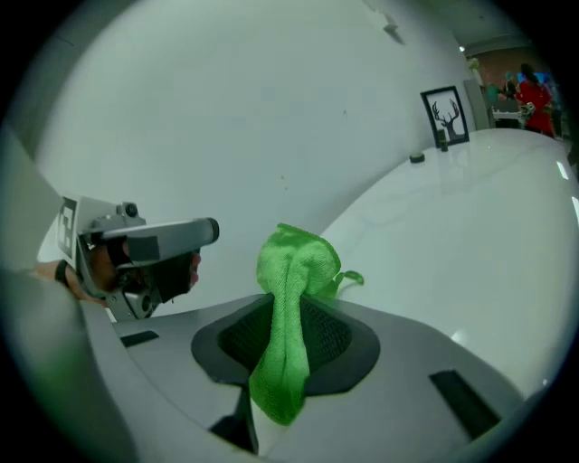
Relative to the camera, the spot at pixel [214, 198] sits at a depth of 30.7 centimeters.
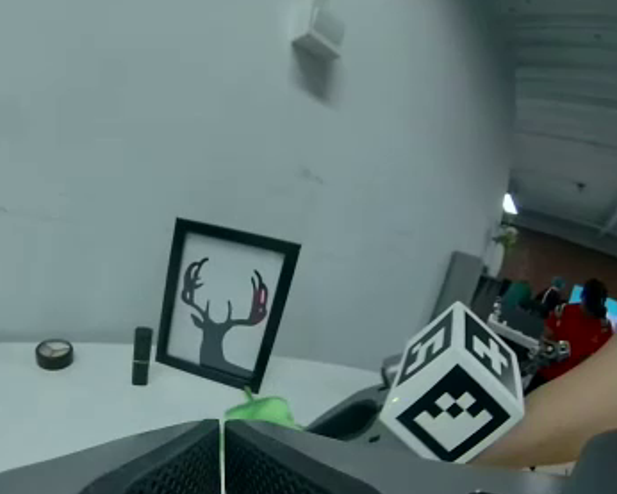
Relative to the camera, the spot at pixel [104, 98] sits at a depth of 26.8 centimeters.
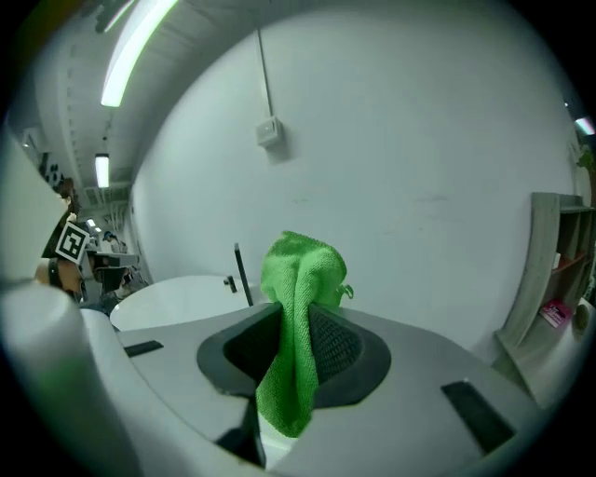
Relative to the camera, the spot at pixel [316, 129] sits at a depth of 41.6 centimeters.
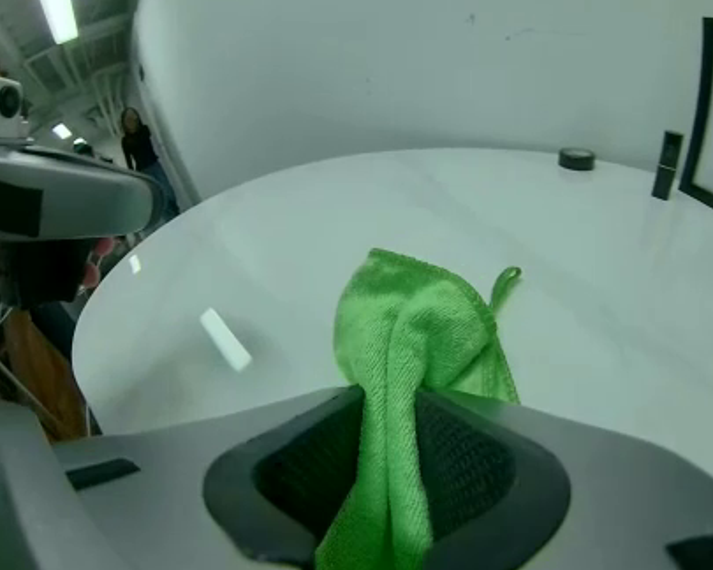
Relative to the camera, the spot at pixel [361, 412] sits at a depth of 10.6 centimeters.
